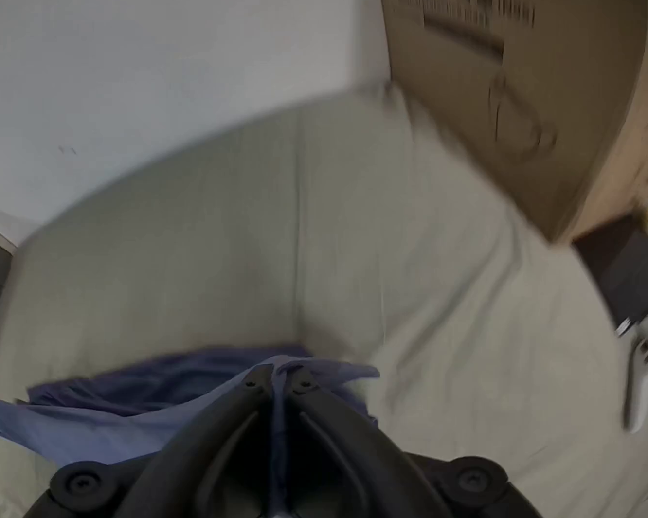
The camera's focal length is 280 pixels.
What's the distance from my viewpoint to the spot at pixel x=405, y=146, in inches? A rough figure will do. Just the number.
19

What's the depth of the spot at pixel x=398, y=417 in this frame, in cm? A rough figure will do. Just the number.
25

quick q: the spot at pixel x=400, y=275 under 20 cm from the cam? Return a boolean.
false

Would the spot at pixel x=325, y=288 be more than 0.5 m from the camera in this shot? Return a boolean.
false

